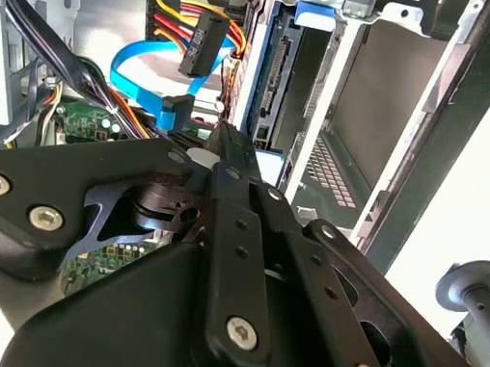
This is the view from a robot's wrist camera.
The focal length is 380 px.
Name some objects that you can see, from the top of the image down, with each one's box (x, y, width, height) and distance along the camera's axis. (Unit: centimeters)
- black power connector: [179, 12, 51, 65]; 13.9 cm
- green circuit board: [60, 103, 64, 38]; 35.2 cm
- green circuit board: [183, 123, 28, 18]; 31.1 cm
- green circuit board: [62, 241, 97, 55]; 45.0 cm

